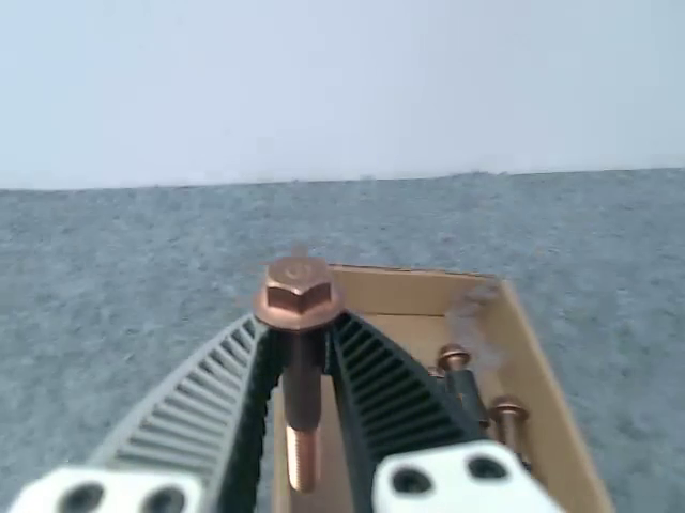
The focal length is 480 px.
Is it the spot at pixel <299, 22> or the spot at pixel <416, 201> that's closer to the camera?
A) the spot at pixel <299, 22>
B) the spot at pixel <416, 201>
A
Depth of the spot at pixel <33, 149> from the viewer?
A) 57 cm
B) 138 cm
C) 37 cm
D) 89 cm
C
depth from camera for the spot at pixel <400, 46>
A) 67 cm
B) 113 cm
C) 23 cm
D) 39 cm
D
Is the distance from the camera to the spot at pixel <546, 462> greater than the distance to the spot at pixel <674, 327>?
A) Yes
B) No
B
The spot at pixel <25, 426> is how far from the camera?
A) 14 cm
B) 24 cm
B
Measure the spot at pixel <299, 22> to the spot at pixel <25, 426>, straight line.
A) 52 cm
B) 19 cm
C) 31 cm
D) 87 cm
C
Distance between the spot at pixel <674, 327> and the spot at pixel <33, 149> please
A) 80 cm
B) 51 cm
B
